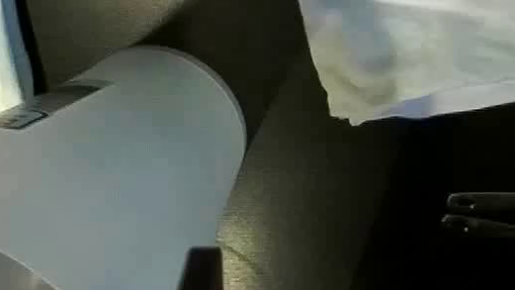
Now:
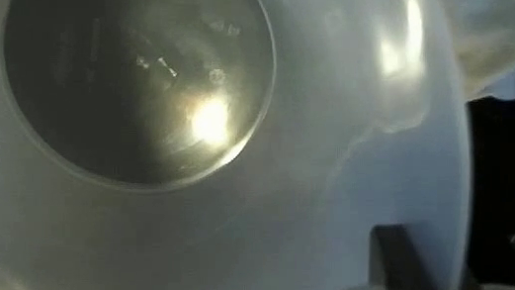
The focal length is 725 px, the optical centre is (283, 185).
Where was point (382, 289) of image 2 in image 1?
on the gripper
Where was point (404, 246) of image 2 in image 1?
on the gripper
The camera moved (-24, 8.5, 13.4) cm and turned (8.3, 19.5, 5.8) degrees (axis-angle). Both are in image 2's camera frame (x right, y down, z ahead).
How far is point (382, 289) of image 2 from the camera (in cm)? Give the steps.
In image 1: it moves with the camera, so can't triangulate
Estimated depth ≈ 14.0 cm
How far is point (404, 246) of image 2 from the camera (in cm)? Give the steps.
In image 1: it moves with the camera, so can't triangulate
Estimated depth ≈ 15.4 cm
